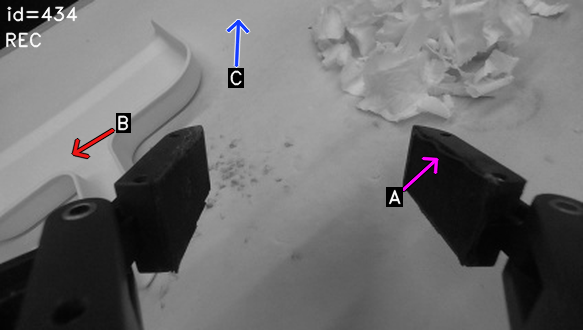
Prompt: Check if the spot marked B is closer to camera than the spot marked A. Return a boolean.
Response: false

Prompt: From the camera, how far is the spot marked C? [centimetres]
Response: 23.3 cm

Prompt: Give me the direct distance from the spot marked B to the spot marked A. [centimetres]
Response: 21.8 cm

